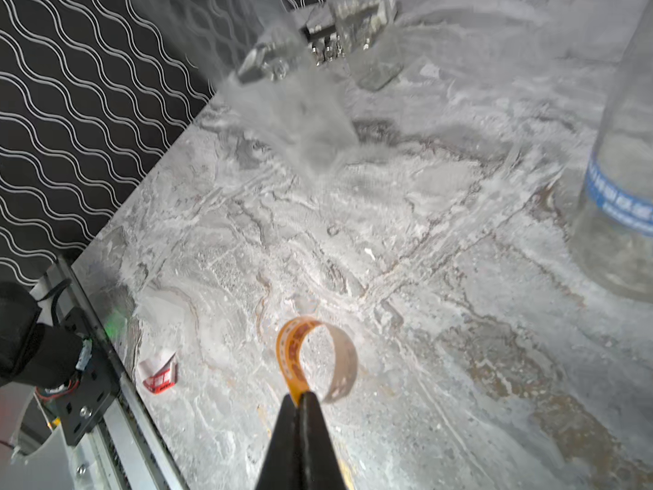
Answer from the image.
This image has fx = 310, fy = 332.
What's the depth to the surface at (279, 160)? Reply in plain English.

Seen from the camera, the surface at (279, 160) lies at a depth of 430 millimeters.

From this vantage point, how far off is the surface at (313, 446)? Reply in plain English.

The camera's distance to the surface at (313, 446) comes out to 72 millimeters.

Is the separation between the curled orange label at (315, 353) and the camera under 600 millimeters? Yes or no?

Yes.

Work out how far the surface at (405, 359) is from the camera's viewpoint. Reply in plain English.

The surface at (405, 359) lies at roughly 238 millimeters from the camera.

Compute the depth of the surface at (76, 49) in camera coordinates. Reply in plain English.

The camera's distance to the surface at (76, 49) comes out to 503 millimeters.

